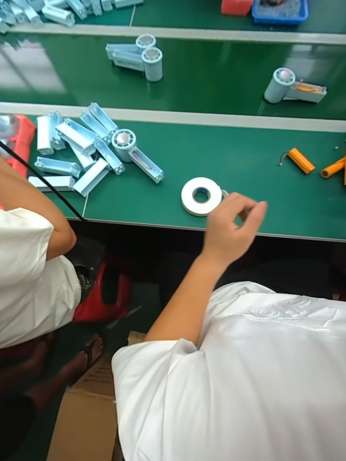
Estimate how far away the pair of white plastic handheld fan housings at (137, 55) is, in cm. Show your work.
Opposite edges: (106, 54), (162, 54)
Actual size ≈ 16.6 cm
Size in pixels = 162 - 106 = 56 px
Focal length ≈ 200 px
Depth = focal length × actual size / size in pixels = 200 × 16.6 / 56 = 59.3 cm
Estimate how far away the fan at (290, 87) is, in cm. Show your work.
Opposite edges: (264, 92), (326, 92)
Actual size ≈ 16.9 cm
Size in pixels = 326 - 264 = 62 px
Depth = focal length × actual size / size in pixels = 200 × 16.9 / 62 = 54.5 cm
